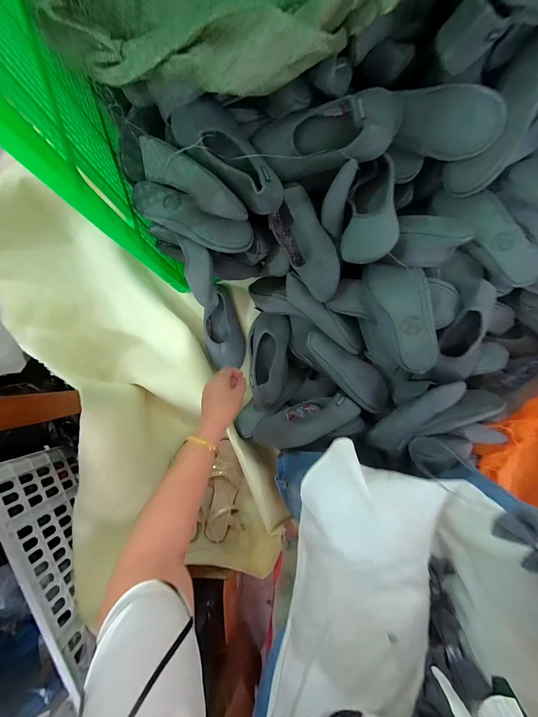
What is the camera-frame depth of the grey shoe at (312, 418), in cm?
62.1
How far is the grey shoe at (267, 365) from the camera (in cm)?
67.6
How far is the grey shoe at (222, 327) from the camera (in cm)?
73.7
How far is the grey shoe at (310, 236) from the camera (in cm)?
55.0
